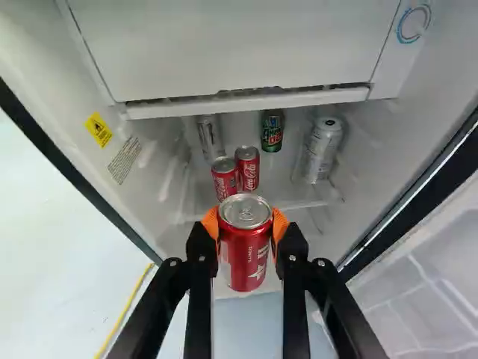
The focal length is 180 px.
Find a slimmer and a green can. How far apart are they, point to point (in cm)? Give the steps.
Slimmer: pixel (210, 138), depth ≈ 47.0 cm
Green can: pixel (272, 132), depth ≈ 51.0 cm
Difference across the image ≈ 17.2 cm
Depth difference = 51.0 − 47.0 = 4.0 cm
Distance = √(difference across the image² + depth difference²) = √(17.2² + 4.0²) = 17.7 cm
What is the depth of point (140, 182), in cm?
27.9
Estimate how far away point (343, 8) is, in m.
0.18
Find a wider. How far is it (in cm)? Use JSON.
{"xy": [324, 149], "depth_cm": 38.6}
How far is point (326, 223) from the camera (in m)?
0.50
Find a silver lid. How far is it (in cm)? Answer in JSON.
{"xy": [246, 212], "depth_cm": 17.2}
